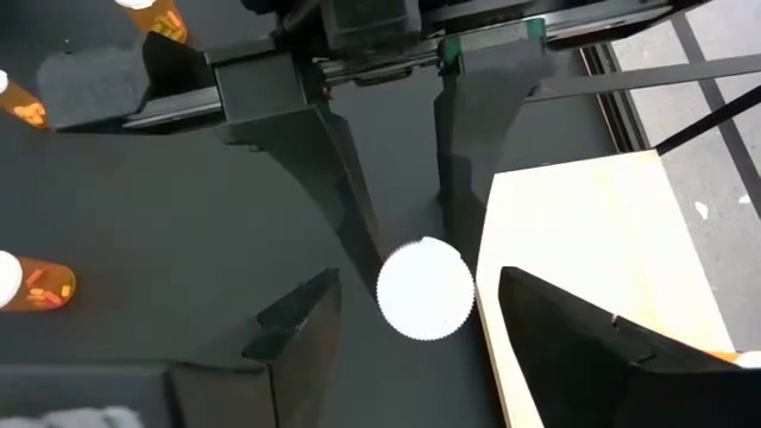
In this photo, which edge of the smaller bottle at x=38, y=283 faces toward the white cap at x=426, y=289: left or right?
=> Right.
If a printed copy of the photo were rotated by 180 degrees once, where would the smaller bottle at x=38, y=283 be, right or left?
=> Right.
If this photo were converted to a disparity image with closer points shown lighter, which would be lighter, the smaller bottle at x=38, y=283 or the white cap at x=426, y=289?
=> The white cap.
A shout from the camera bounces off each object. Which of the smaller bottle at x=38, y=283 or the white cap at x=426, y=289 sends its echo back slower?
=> The smaller bottle.
